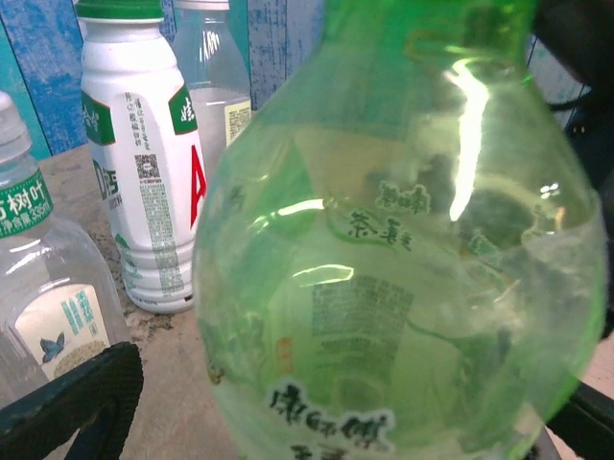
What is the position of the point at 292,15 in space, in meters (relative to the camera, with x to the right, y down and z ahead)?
(-0.030, -0.383, 0.663)

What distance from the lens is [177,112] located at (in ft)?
0.68

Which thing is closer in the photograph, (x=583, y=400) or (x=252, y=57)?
(x=583, y=400)

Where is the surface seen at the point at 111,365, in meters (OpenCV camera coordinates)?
(-0.046, 0.031, 0.086)

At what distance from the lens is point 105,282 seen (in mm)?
179

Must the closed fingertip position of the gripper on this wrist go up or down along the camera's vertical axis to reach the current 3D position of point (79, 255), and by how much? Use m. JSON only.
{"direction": "up", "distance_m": 0.022}

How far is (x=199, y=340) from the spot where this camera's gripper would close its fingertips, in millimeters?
174

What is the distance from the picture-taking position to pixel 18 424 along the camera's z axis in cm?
6.2

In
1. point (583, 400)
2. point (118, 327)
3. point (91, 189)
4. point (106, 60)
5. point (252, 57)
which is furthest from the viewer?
point (252, 57)

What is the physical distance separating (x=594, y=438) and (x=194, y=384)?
20.5cm

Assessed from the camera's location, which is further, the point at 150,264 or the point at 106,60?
the point at 150,264

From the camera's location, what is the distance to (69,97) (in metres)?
0.51

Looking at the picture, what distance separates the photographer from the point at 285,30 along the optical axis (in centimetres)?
68.0

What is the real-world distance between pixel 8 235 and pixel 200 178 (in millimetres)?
115

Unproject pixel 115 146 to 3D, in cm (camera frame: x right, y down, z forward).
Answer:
(-10.2, -4.5, 19.6)

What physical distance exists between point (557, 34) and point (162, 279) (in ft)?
0.79

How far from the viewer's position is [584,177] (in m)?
0.16

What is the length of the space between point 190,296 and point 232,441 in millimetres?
102

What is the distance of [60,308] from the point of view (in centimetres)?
15.8

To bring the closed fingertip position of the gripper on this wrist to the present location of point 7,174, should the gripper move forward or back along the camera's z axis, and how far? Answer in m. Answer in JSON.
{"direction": "forward", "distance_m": 0.040}

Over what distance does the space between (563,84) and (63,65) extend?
0.71m

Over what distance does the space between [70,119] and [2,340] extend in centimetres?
46.9

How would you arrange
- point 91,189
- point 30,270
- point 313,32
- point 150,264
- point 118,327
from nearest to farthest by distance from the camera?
1. point 30,270
2. point 118,327
3. point 150,264
4. point 91,189
5. point 313,32

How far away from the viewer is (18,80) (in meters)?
0.45

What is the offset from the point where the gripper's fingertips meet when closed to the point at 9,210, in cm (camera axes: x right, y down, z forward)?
(-11.2, -4.1, 4.2)

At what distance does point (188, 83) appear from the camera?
29.2cm

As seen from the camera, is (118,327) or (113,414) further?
(118,327)
